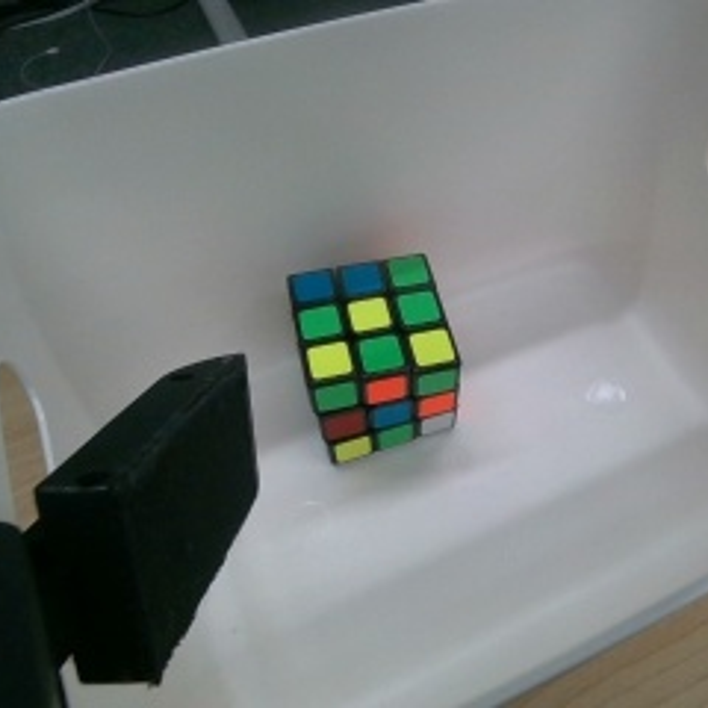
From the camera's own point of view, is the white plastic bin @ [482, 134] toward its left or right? right
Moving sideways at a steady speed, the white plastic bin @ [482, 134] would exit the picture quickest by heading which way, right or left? right
